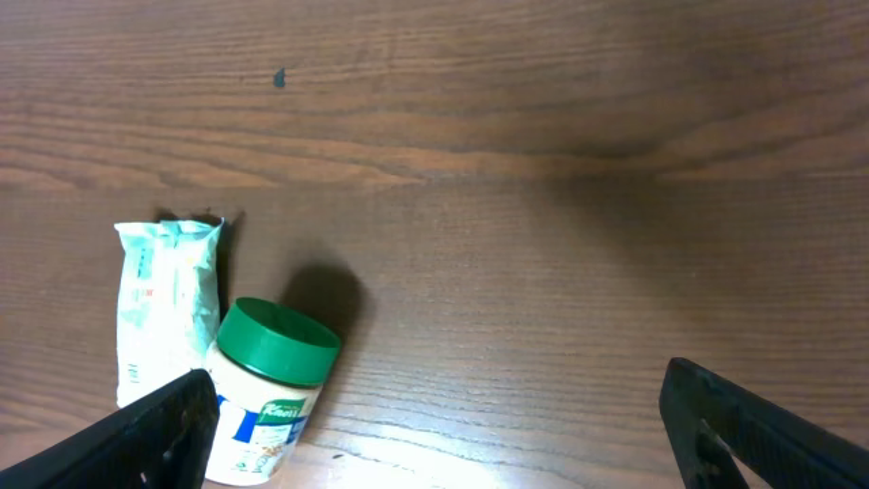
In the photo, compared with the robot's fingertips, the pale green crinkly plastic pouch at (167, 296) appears higher.
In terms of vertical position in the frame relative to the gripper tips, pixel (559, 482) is further down.
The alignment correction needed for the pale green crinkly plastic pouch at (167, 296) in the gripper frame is 17.2 cm left and 7.9 cm down.
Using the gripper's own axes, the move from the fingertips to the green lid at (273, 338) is 8.1 cm left, 6.7 cm down and 11.2 cm forward.
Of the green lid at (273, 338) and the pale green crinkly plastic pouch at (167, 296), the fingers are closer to the green lid.
